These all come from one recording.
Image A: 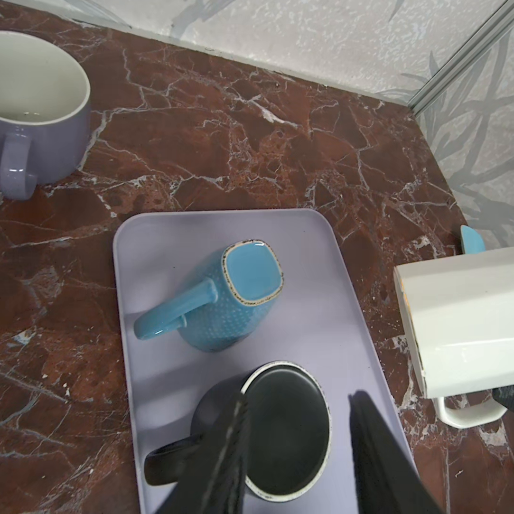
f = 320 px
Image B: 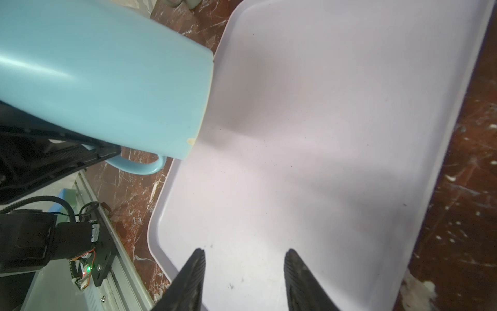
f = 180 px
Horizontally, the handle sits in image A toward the left.
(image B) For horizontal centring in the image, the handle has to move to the right.
